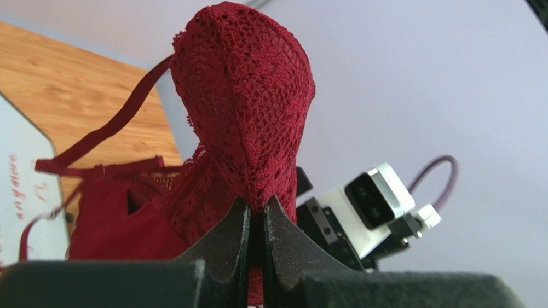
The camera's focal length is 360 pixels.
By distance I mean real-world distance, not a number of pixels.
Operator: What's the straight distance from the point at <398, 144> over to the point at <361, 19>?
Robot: ~324 millimeters
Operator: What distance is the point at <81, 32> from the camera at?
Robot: Its depth is about 834 millimeters.
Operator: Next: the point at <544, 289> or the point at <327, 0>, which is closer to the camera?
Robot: The nearer one is the point at <544, 289>.
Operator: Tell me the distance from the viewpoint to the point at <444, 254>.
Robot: 835 millimeters, roughly.
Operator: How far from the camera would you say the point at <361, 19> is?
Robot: 890 millimeters.
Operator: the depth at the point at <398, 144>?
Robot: 865 millimeters, roughly.
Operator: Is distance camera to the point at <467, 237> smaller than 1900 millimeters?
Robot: Yes
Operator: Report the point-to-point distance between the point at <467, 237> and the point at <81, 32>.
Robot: The distance is about 1024 millimeters.
